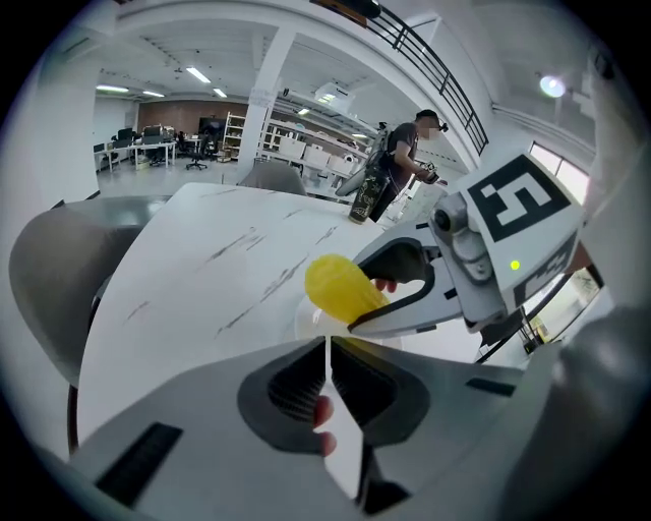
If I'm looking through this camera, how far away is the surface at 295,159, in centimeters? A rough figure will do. That's 187 cm.
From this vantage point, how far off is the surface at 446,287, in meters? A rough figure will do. Its depth is about 0.10 m.
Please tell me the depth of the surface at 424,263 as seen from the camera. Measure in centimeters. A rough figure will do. Depth: 14 cm.
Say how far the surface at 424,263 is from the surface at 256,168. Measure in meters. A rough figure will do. Around 0.88 m, point to point.
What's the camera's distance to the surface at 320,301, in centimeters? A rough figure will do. It's roughly 13 cm from the lens.
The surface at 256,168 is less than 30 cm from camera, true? Nope.
